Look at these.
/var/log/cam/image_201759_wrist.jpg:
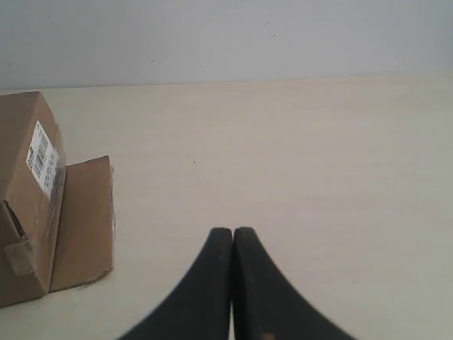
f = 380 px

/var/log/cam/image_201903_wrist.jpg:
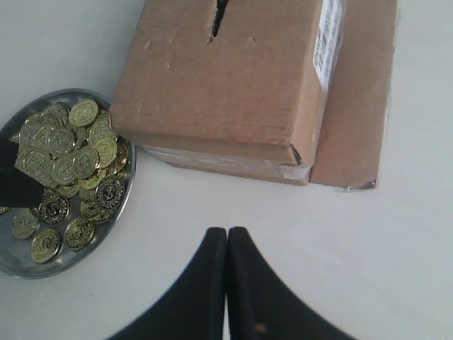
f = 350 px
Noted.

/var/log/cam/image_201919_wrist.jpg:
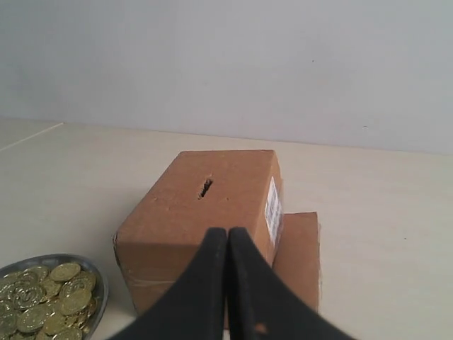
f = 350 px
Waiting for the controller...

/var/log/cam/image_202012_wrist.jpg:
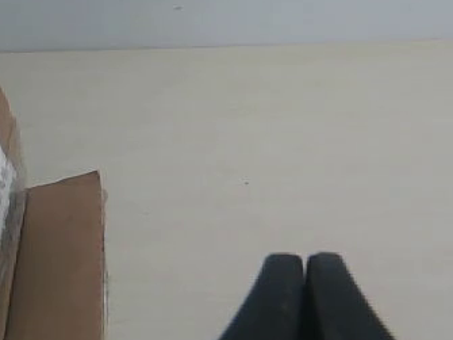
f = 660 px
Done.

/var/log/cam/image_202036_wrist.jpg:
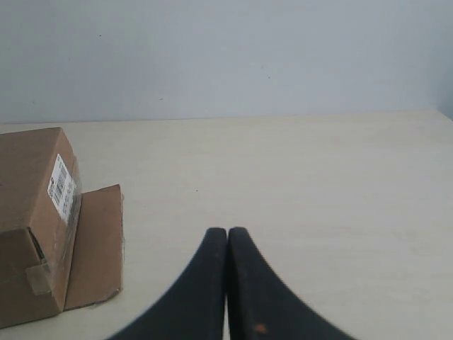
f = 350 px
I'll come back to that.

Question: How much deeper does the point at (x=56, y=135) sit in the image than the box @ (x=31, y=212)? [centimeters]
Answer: 11.9

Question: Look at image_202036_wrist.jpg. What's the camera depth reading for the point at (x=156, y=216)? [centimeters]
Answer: 44.5

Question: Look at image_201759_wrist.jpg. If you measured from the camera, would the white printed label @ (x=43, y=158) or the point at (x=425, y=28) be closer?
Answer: white printed label @ (x=43, y=158)

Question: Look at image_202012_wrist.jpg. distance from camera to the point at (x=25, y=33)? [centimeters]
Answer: 72.1

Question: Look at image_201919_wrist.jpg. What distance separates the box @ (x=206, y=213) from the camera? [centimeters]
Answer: 34.4

